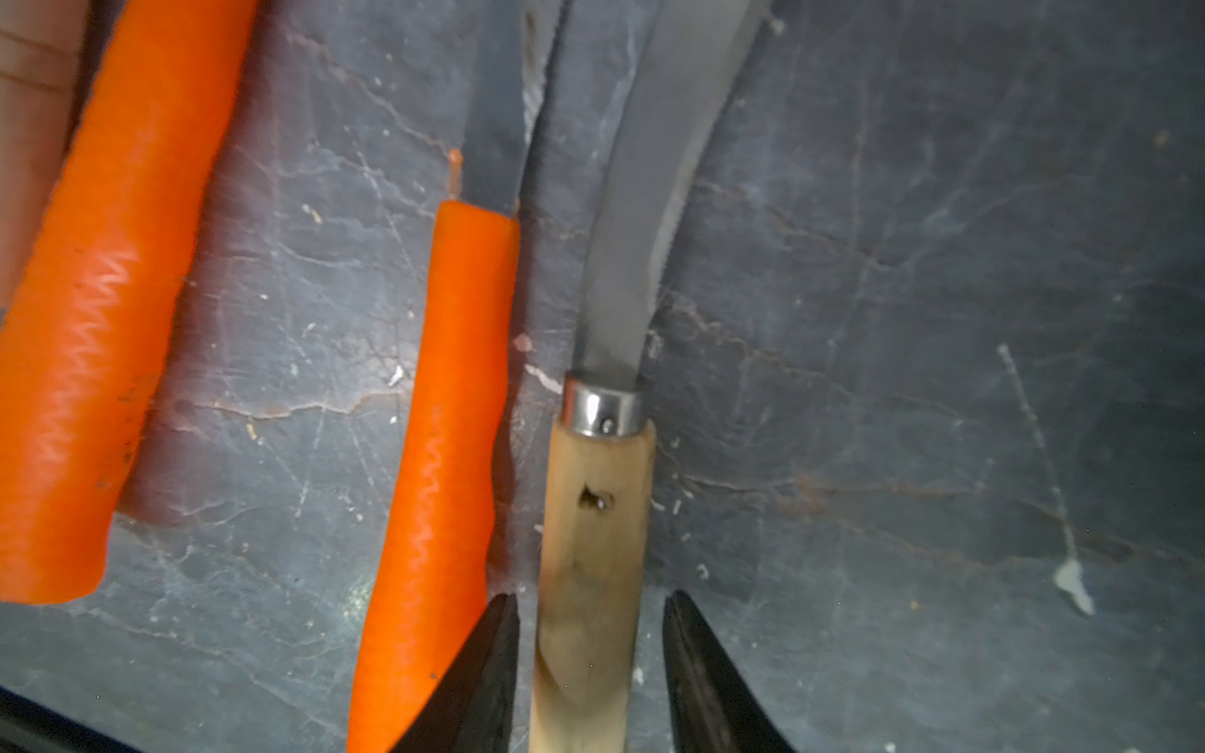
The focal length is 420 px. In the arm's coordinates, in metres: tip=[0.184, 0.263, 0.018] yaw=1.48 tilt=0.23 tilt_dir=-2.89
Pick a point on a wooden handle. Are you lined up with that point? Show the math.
Wooden handle: at (597, 522)
Going straight down, the gripper lands at: (595, 616)
Gap right in the image ≈ 0.001 m
Gap up in the image ≈ 0.029 m
Image right, in the arm's axes = (cos(yaw), sin(yaw)) = (cos(1.48), sin(1.48)) = (0.091, 0.996)
Image up, in the arm's axes = (-sin(yaw), cos(yaw)) = (-0.996, 0.091)
Move = gap right × image right + gap up × image up = 0.001 × (0.091, 0.996) + 0.029 × (-0.996, 0.091) = (-0.029, 0.004) m
Target = tip + move = (0.184, 0.263) + (-0.029, 0.004) = (0.155, 0.267) m
Distance to move = √((-0.029)² + 0.004²) = 0.029 m
Lined up (within 0.02 m)? 0.029 ≥ 0.02, so no
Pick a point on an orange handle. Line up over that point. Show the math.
Orange handle: at (444, 456)
Going straight down, the gripper lands at: (595, 616)
Gap right in the image ≈ -0.030 m
Gap up in the image ≈ 0.037 m
Image right, in the arm's axes = (cos(yaw), sin(yaw)) = (cos(1.48), sin(1.48)) = (0.091, 0.996)
Image up, in the arm's axes = (-sin(yaw), cos(yaw)) = (-0.996, 0.091)
Move = gap right × image right + gap up × image up = -0.030 × (0.091, 0.996) + 0.037 × (-0.996, 0.091) = (-0.040, -0.027) m
Target = tip + move = (0.184, 0.263) + (-0.040, -0.027) = (0.144, 0.236) m
Distance to move = √((-0.040)² + (-0.027)²) = 0.048 m
Already lined up (within 0.02 m)? 0.048 ≥ 0.02, so no
